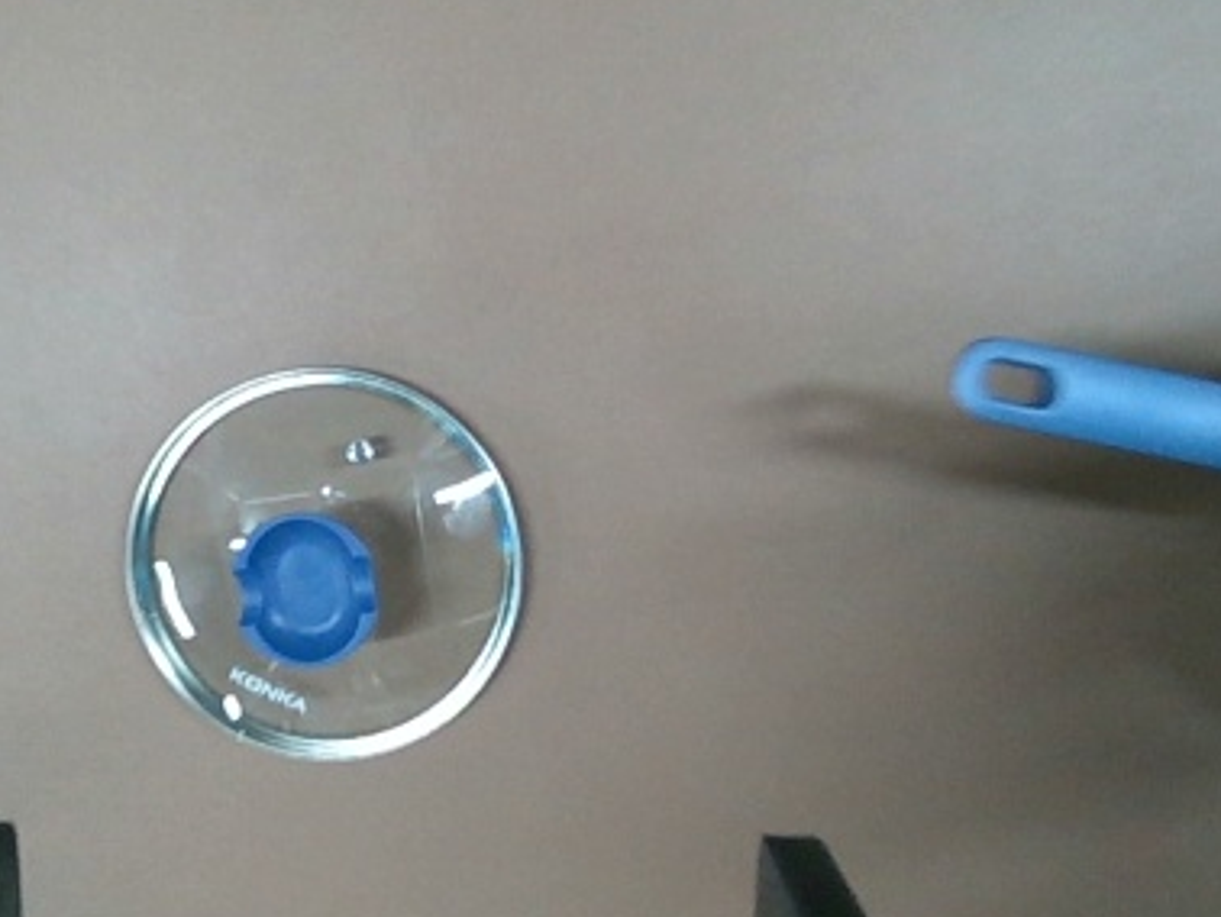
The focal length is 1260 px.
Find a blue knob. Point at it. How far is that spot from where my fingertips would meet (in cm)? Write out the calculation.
Where the fingertips would meet: at (390, 906), depth ≈ 16.4 cm
Blue knob: at (305, 566), depth ≈ 49.9 cm
Ahead = object depth − fingertip depth = 49.9 − 16.4 = 33.5 cm
Right of the fingertips ≈ -5.5 cm
Down from the fingertips ≈ -0.9 cm
Straight-line distance = √(ahead² + right² + down²) = √(33.5² + (-5.5)² + (-0.9)²) = 34.0 cm
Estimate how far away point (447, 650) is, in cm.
55.0
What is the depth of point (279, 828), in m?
0.56
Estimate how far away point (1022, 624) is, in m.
0.54
